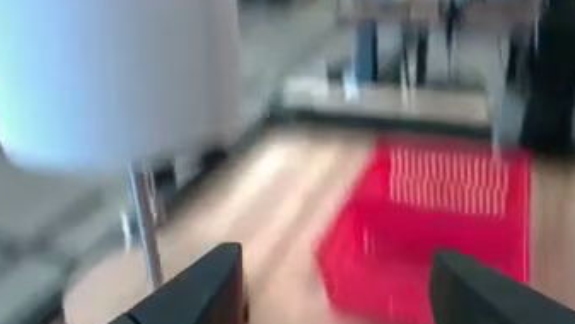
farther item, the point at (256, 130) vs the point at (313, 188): The point at (256, 130)
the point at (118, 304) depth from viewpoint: 16.6 in
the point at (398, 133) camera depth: 30.3 in
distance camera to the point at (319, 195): 24.9 in
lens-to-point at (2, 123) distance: 12.7 in
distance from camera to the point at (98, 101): 11.6 in
